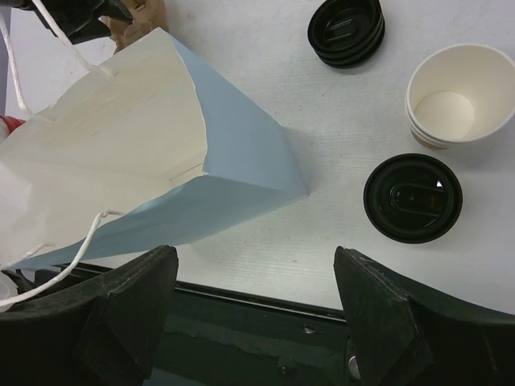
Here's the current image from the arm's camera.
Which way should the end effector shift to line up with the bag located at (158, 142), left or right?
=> Left
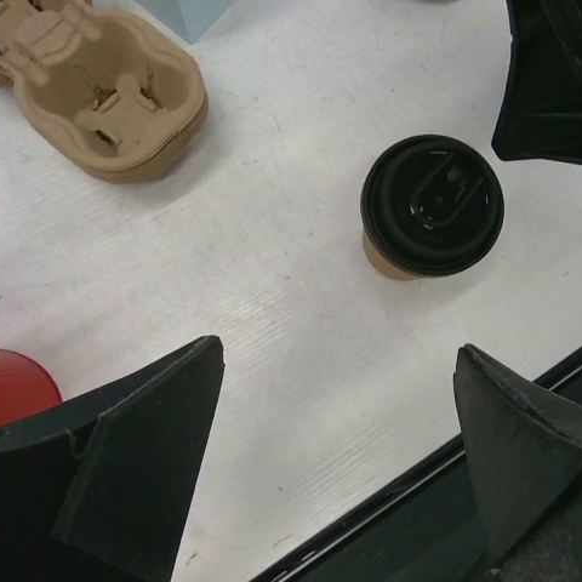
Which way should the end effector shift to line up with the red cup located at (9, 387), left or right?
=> Left
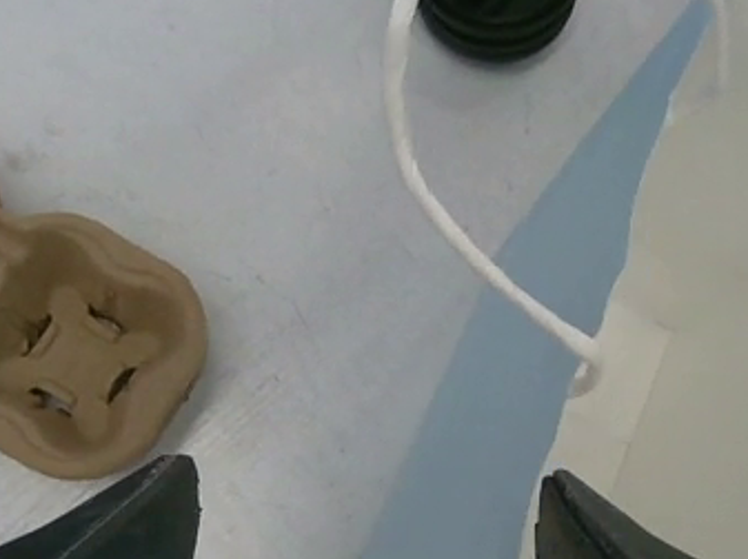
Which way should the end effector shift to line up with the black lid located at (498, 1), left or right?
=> Right
